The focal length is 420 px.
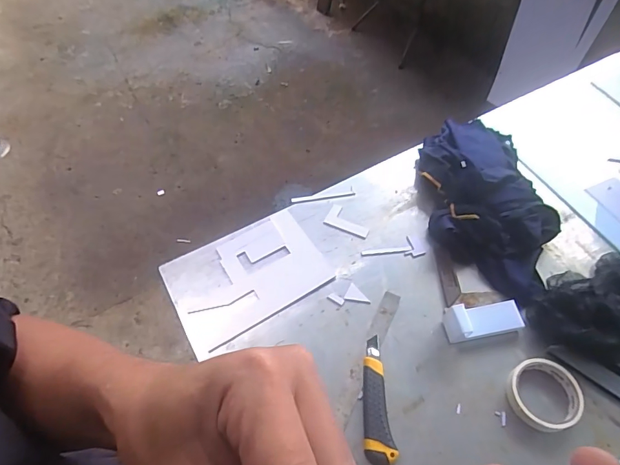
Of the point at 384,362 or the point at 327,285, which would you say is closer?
the point at 384,362

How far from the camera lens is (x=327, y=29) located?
8.736 ft

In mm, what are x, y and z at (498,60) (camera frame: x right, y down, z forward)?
(885, -807, 1952)

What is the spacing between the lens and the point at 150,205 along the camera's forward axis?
187.2 centimetres

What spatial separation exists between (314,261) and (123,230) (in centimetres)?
132.4

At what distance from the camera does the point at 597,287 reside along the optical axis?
0.617 m

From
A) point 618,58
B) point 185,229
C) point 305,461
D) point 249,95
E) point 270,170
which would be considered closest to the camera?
point 305,461

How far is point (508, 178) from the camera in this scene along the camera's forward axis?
2.361 feet

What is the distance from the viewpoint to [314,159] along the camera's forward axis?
2038mm

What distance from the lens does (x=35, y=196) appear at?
6.337ft

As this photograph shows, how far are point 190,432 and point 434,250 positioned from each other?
63.8 cm

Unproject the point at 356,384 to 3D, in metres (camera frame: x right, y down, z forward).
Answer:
(0.067, 0.219, 0.600)

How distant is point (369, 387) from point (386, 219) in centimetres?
30.9

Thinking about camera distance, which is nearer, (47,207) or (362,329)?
(362,329)

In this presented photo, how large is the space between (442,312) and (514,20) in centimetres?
180.6

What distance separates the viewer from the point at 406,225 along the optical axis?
2.502ft

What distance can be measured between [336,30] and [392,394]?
2.528m

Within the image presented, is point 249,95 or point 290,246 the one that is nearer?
point 290,246

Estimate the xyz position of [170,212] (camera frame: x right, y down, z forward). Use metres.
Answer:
(-0.621, -0.090, 1.850)

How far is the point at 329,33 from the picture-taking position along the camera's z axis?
2.625m

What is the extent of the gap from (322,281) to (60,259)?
1.507 meters

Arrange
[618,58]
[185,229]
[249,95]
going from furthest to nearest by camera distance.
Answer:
[249,95] > [185,229] > [618,58]

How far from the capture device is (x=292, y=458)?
0.433ft
